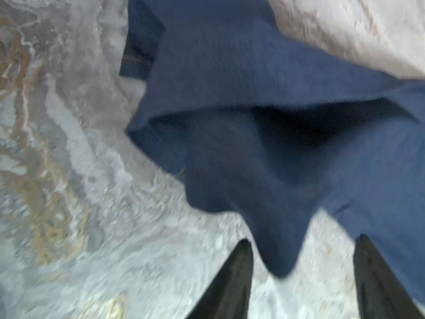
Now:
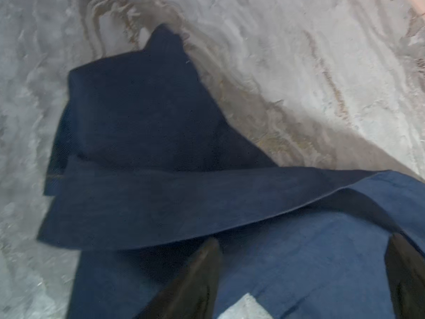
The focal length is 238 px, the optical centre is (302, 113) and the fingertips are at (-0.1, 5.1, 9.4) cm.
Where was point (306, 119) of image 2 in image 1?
[339, 31]
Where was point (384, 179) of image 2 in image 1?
out of view
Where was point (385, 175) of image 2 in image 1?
out of view
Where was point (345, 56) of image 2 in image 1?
out of view
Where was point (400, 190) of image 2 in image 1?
out of view
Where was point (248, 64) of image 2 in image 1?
out of view
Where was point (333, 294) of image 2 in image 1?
[382, 195]
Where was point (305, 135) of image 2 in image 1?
[339, 46]
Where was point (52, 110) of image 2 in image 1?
[109, 2]
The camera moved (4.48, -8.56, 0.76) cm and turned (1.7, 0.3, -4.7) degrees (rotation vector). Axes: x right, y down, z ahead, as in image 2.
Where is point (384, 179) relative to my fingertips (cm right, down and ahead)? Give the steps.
In image 1: out of view, so can't triangulate
Estimated depth ≈ 30.5 cm
Right of the camera ≈ 10.5 cm
Down from the camera ≈ 7.9 cm
From the fingertips = (right, down, depth) − fingertips = (10.5, 7.9, 30.5) − (-0.1, 5.1, 9.4) = (10.6, 2.8, 21.1) cm
Between the fingers? no
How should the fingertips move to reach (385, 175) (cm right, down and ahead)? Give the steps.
In image 1: out of view, so can't triangulate
Estimated depth ≈ 30.5 cm
Right of the camera ≈ 10.6 cm
Down from the camera ≈ 7.5 cm
From the fingertips = (right, down, depth) − fingertips = (10.6, 7.5, 30.5) − (-0.1, 5.1, 9.4) = (10.7, 2.4, 21.1) cm
Between the fingers? no
